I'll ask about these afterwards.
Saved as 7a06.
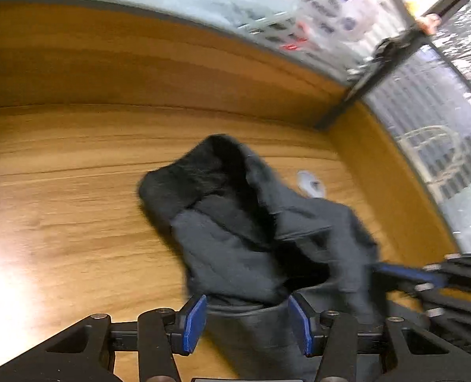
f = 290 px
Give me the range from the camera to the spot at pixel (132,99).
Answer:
about 0.369 m
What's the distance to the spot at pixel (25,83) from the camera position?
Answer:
about 0.253 m
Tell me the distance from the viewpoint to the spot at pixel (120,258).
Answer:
about 0.244 m
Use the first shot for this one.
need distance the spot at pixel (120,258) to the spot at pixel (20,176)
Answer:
about 0.127 m
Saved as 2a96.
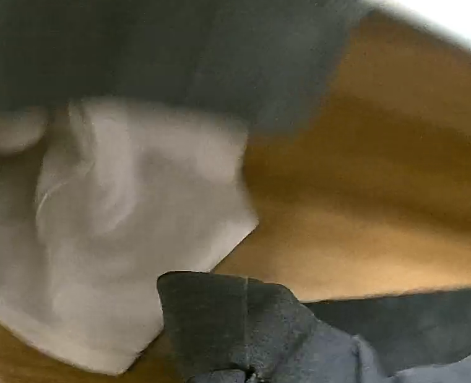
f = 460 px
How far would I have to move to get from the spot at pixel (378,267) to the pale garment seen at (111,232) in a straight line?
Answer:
about 0.155 m
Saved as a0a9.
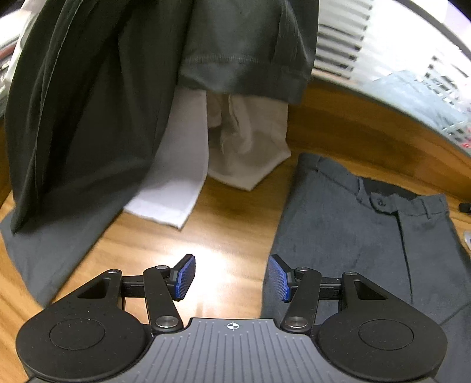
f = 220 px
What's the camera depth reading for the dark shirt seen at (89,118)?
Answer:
about 0.214 m
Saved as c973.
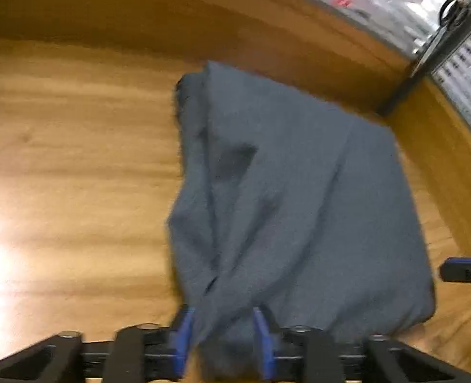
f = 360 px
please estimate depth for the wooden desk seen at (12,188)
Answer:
about 0.213 m
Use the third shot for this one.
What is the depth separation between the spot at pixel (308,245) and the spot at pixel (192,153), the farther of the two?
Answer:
about 0.046 m
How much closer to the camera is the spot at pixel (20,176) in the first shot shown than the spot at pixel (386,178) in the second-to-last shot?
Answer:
0.137 m
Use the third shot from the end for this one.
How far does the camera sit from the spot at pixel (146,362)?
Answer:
about 0.190 m
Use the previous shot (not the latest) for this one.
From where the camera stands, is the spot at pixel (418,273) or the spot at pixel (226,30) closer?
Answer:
the spot at pixel (226,30)
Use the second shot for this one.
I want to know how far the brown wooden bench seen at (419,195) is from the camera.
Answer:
about 0.295 m
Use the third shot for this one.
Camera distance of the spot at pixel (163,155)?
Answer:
about 0.303 m
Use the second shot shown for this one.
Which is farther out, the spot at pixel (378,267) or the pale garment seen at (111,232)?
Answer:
the spot at pixel (378,267)
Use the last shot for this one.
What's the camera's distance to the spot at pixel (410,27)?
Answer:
about 0.497 m
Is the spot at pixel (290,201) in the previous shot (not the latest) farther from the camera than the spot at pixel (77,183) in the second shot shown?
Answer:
yes
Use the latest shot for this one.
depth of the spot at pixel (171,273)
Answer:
about 0.237 m
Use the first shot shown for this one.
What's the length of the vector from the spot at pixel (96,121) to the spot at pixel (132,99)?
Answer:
about 0.065 m
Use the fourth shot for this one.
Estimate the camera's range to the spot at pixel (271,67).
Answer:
about 0.487 m
